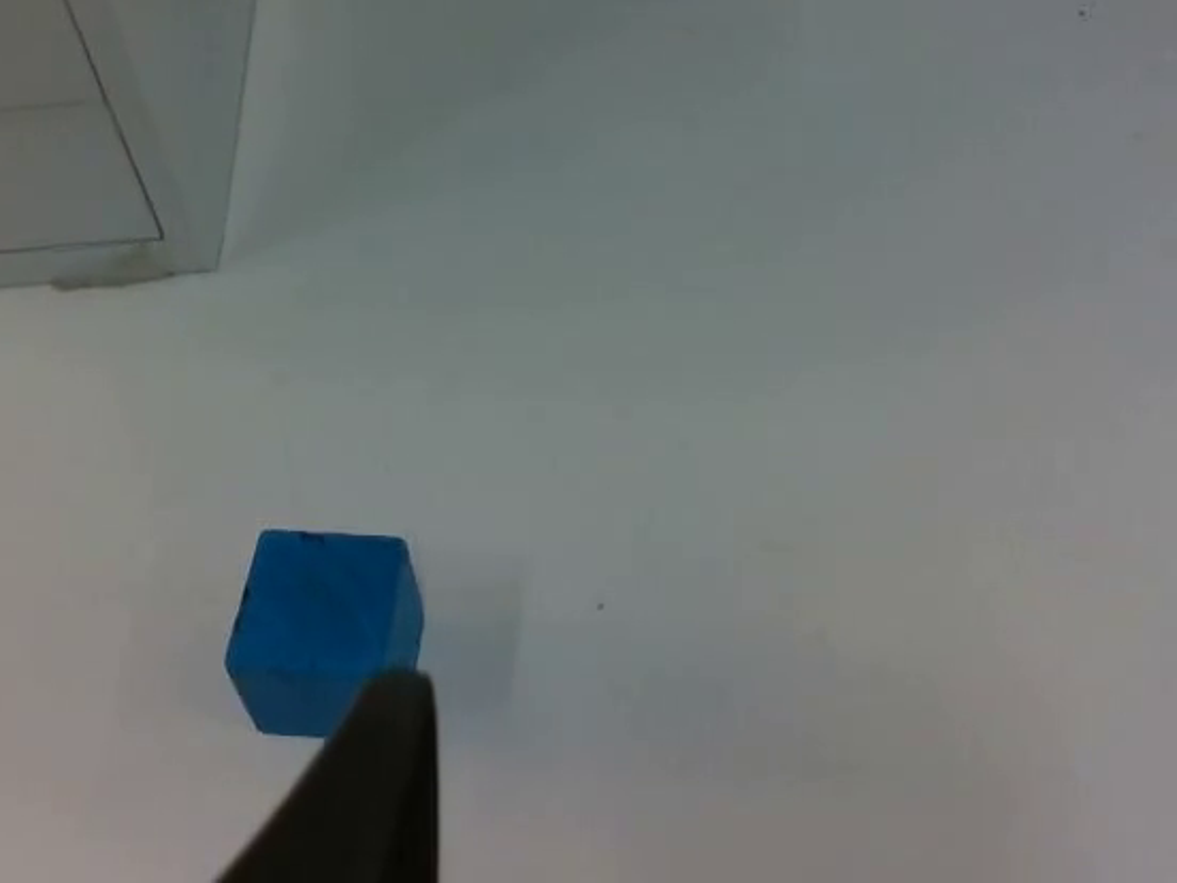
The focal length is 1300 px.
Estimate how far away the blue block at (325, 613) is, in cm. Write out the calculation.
True size ≈ 6.7 cm
Edge pixels: (319, 737), (330, 534)
Size in pixels = √((330 - 319)² + (737 - 534)²) = 203 px
Depth = focal length · true size / size in pixels = 1300 · 6.7 / 203 = 42.9 cm
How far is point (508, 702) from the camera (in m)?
0.434
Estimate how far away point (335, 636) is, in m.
0.400
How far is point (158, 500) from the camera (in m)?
0.500
